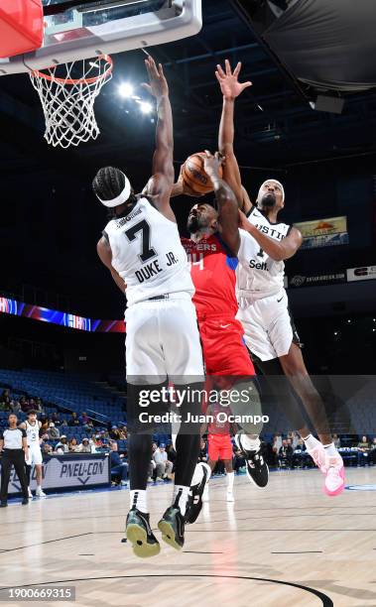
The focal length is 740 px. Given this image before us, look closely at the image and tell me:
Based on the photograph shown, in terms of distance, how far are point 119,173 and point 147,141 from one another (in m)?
16.1

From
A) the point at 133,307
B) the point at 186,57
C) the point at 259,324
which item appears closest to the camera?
the point at 133,307

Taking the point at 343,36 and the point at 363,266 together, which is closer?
the point at 343,36

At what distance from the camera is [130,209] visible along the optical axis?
13.8 ft

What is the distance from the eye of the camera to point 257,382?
5.12m

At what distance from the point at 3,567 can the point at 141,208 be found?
4.77 metres

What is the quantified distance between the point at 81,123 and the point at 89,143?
12.6 meters

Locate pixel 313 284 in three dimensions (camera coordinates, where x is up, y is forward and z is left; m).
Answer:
(0.65, 24.98, -4.22)

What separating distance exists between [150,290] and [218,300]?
3.44 ft

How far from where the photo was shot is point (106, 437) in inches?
790

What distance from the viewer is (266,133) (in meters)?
22.6

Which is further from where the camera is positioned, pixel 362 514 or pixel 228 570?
pixel 362 514

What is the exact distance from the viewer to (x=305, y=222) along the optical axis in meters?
25.4

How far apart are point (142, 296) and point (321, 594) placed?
298 cm

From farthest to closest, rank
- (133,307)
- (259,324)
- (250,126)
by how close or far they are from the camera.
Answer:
(250,126) → (259,324) → (133,307)

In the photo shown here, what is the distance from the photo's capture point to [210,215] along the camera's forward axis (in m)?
4.97

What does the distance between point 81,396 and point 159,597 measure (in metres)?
21.3

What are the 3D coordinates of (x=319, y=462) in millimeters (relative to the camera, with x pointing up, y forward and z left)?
(-1083, 5035, -898)

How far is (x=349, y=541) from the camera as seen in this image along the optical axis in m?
8.30

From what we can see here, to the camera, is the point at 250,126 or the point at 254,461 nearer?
the point at 254,461

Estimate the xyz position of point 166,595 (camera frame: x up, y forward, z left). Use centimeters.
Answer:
(-232, 588, 17)

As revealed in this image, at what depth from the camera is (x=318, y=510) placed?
11.8 meters

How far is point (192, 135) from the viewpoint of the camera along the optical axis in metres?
21.2
